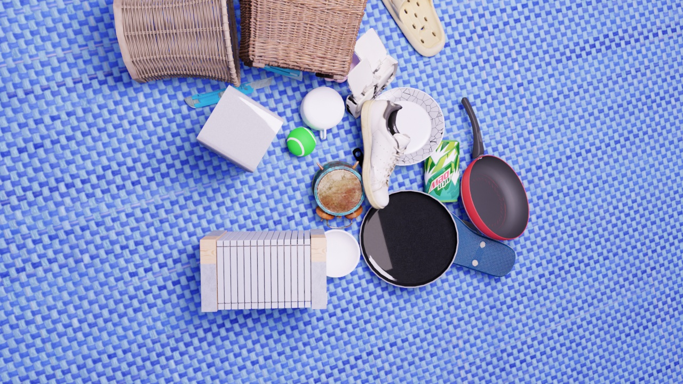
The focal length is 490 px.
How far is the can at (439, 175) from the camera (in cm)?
116.5
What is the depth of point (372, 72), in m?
1.039
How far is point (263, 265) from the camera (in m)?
0.962
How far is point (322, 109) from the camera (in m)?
1.065
